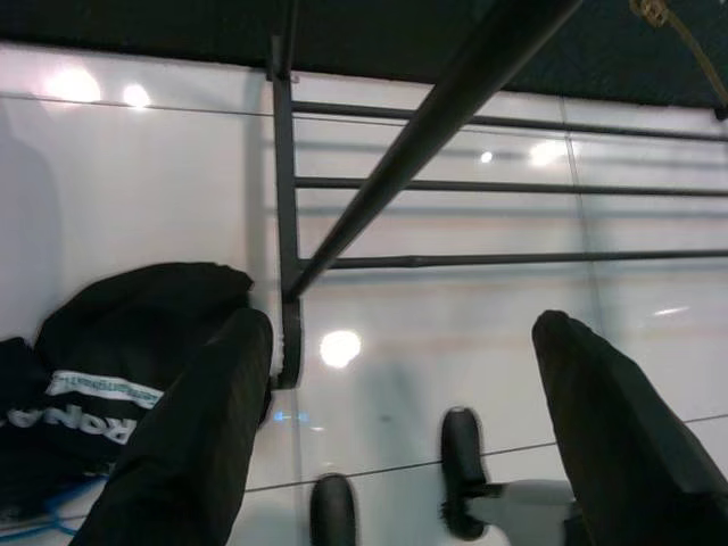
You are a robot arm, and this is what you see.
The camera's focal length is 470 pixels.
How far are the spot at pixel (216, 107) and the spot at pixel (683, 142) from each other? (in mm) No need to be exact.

861

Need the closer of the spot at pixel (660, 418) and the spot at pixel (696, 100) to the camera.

spot at pixel (660, 418)

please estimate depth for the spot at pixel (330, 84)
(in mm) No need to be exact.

700

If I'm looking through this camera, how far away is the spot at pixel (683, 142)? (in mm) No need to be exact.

888

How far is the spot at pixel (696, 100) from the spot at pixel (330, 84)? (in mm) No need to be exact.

736

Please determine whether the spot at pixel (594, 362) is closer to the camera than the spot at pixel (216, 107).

yes

